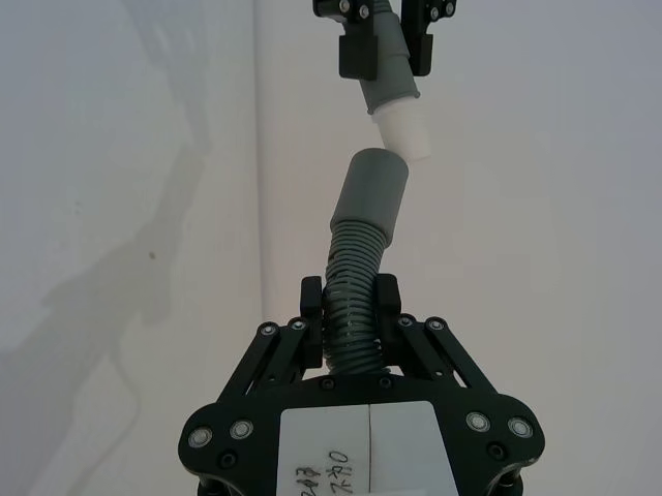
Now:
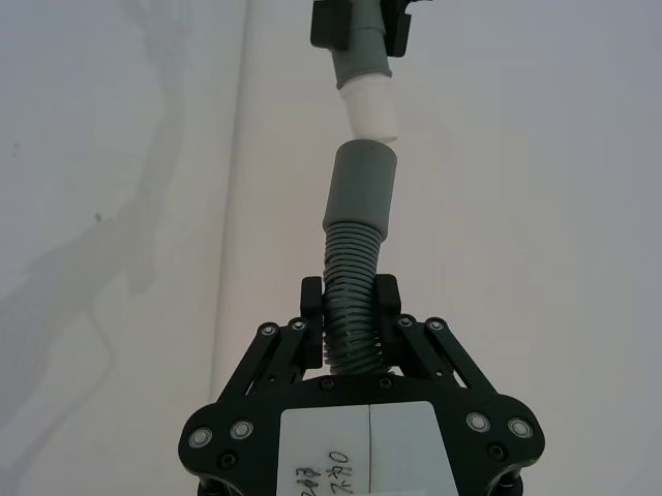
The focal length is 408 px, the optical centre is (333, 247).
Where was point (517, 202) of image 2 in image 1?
[543, 186]
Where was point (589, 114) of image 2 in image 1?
[604, 88]
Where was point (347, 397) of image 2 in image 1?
on the gripper
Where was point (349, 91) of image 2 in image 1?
[380, 115]
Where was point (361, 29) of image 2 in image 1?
[388, 57]
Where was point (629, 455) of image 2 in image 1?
out of view
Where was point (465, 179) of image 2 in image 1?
[488, 170]
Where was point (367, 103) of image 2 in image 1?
[402, 126]
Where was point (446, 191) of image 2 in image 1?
[470, 185]
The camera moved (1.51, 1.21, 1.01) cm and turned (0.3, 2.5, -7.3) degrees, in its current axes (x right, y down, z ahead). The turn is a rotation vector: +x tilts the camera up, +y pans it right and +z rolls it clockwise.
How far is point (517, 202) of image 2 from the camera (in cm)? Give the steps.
Match in image 1: (543, 186)
Lens distortion: small
Without the rotation = (543, 186) rotated by (-0.3, -2.5, 7.3) degrees = (527, 215)
Shift in y = 215 - 202 = 13 px
Pixels from centre = 215 - 247 = -32 px
Depth = (focal length * move down - pixels from centre * move ahead) / shift = (408 * 1.21 - (-32) * 1.01) / 13 = (493.68 - (-32.32)) / 13 = 526 / 13 = 40.5 cm
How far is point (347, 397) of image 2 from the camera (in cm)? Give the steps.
Match in image 1: it moves with the camera, so can't triangulate
Depth by eye ~ 11.3 cm
